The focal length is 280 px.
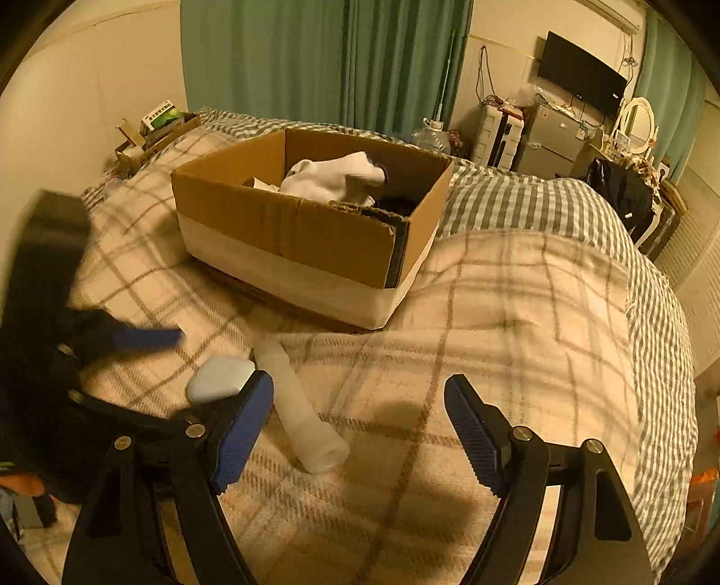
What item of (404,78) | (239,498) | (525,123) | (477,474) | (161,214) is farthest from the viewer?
(404,78)

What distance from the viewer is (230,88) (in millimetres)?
843

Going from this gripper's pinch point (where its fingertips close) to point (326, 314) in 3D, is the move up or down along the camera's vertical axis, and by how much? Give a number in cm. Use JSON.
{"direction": "up", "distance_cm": 2.7}

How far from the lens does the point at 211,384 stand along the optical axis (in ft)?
0.541

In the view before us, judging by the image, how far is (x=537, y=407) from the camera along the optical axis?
0.121 metres

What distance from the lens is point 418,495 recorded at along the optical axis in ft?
0.320

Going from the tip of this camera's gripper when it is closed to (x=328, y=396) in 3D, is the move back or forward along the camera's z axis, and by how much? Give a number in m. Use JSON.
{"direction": "forward", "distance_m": 0.024}

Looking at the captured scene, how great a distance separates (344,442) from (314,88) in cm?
204.6

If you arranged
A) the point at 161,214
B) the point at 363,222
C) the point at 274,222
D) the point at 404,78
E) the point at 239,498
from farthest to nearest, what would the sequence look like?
the point at 404,78
the point at 161,214
the point at 274,222
the point at 363,222
the point at 239,498

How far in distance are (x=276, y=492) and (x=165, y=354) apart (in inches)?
5.95

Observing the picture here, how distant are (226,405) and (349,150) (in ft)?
0.998

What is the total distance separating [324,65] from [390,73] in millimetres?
550

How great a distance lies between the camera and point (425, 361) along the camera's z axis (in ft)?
0.519

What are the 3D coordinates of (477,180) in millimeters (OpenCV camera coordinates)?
(193, -200, 396)

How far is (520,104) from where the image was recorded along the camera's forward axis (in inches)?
54.94

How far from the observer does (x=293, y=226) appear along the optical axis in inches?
6.55

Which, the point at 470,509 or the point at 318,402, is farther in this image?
the point at 318,402

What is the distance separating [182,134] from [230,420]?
2.289ft

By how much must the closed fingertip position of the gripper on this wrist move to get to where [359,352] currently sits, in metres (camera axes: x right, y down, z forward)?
(-0.001, -0.004, 0.049)

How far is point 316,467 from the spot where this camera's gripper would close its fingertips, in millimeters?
50

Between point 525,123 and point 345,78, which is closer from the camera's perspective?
point 525,123

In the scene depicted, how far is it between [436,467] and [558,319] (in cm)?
15.9

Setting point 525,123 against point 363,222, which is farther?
point 525,123

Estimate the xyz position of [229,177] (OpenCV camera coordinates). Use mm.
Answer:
(-142, -136, 258)

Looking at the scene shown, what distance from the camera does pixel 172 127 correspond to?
432 millimetres

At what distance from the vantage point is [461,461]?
10.7cm

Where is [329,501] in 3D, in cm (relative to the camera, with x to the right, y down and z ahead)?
(-1.3, 8.7, 9.8)
